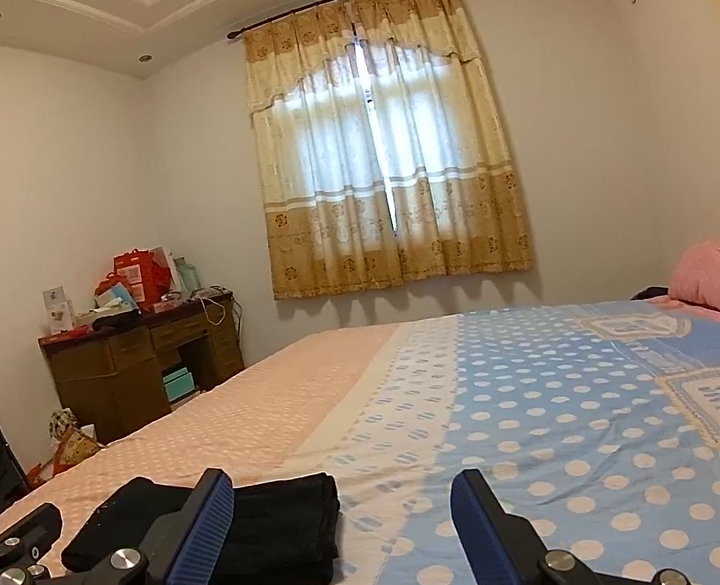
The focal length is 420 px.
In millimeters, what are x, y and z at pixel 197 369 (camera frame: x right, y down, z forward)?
(-1011, 458, 2434)

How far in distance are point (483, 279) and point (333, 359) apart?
1.468 m

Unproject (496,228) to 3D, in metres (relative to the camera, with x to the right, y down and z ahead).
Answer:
(0.759, -0.377, 2.245)

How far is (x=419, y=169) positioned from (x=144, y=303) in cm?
180.3

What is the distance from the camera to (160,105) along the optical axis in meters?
2.817

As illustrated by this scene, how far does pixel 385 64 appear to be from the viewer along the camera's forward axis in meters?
2.336

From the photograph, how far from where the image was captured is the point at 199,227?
279.2 centimetres

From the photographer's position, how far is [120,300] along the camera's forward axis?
208.8 cm

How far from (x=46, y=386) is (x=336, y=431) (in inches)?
79.29

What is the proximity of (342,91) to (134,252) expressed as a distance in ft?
5.357

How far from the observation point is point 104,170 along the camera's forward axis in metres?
2.406

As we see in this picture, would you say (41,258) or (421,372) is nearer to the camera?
(421,372)

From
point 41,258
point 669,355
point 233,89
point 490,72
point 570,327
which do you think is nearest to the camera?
point 669,355

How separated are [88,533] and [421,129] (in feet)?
7.971

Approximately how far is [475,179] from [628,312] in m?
1.303

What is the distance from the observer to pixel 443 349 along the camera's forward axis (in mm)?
1074

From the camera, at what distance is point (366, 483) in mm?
471

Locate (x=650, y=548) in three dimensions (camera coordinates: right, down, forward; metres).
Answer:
(0.265, 0.208, 0.250)

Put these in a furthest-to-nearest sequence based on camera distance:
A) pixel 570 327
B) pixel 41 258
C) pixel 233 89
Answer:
pixel 233 89 > pixel 41 258 > pixel 570 327

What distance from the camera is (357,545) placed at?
35.2 centimetres

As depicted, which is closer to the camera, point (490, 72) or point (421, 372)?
point (421, 372)

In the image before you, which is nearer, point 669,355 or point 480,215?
point 669,355

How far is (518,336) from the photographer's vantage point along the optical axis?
110.3 cm
